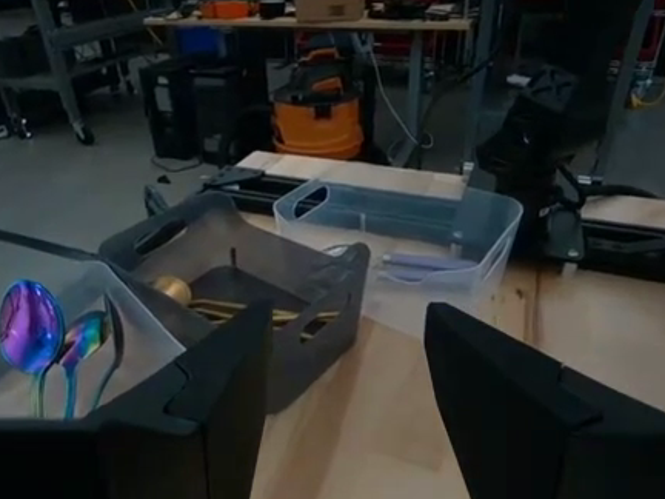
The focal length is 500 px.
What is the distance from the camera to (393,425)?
34.6cm

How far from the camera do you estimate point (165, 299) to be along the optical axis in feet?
1.094

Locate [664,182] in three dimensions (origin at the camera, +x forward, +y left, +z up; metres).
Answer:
(2.588, -1.691, 0.342)

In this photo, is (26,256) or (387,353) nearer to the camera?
(387,353)

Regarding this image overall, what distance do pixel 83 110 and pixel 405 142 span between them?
2.650 metres

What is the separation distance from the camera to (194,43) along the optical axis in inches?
128.28

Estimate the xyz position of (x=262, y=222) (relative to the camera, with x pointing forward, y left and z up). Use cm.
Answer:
(59.0, 8.4, 3.2)

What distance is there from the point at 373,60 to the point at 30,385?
2.870 metres

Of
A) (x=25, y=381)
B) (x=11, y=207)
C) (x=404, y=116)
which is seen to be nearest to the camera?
(x=25, y=381)

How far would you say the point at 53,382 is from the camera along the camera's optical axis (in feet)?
1.104

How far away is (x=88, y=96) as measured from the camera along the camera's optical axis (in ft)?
13.953

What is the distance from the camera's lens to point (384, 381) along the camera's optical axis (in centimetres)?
38.0

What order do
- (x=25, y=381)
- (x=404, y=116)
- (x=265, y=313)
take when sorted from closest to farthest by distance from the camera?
(x=265, y=313)
(x=25, y=381)
(x=404, y=116)

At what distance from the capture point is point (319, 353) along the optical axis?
0.373 m

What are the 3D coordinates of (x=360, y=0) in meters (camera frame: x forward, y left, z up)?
(2.431, -0.138, 1.222)

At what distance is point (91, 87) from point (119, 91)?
621 mm

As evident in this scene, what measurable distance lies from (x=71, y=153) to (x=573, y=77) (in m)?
3.374

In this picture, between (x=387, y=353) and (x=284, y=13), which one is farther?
(x=284, y=13)

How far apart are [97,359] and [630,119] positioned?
12.475 ft

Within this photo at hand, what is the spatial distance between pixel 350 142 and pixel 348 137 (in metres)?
0.025

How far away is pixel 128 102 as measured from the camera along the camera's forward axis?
4.123 m

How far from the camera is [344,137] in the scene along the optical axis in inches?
102.04

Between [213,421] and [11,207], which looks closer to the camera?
[213,421]
